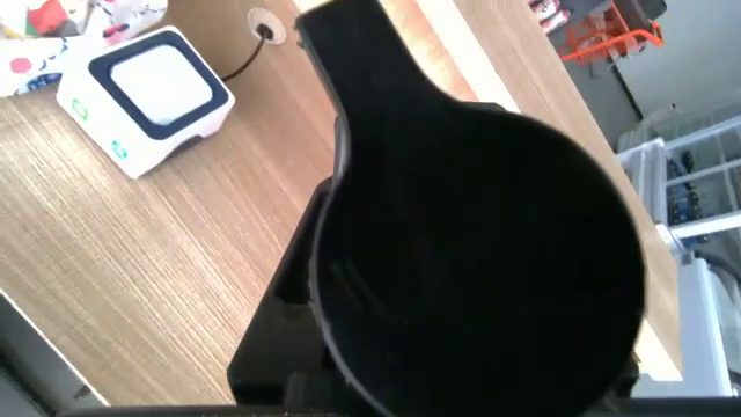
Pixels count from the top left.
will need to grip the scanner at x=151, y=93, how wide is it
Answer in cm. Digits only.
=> 12.2
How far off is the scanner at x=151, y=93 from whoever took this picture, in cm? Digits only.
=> 32.5
